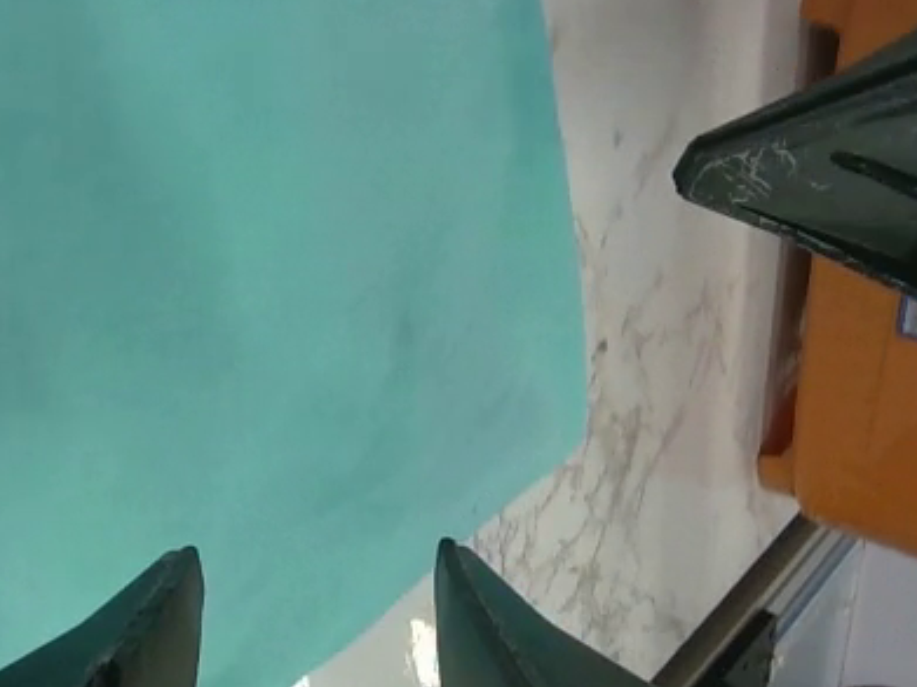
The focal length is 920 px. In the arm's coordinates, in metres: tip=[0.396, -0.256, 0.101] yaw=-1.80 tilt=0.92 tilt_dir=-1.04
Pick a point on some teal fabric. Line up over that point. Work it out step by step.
Teal fabric: pixel (118, 223)
Spot straight below the gripper: (93, 467)
Error right in the picture ≈ 0.011 m
Error up in the picture ≈ 0.051 m
Picture right, in the arm's axes = (cos(yaw), sin(yaw)) = (cos(-1.80), sin(-1.80)) = (-0.227, -0.974)
Picture up, in the arm's axes = (-sin(yaw), cos(yaw)) = (0.974, -0.227)
Move = error right × picture right + error up × picture up = 0.011 × (-0.227, -0.974) + 0.051 × (0.974, -0.227) = (0.047, -0.022) m
Target = tip + move = (0.396, -0.256) + (0.047, -0.022) = (0.443, -0.278) m
Length of the move = √(0.047² + (-0.022)²) = 0.052 m
Lined up already (within 0.02 m)? 0.052 ≥ 0.02, so no
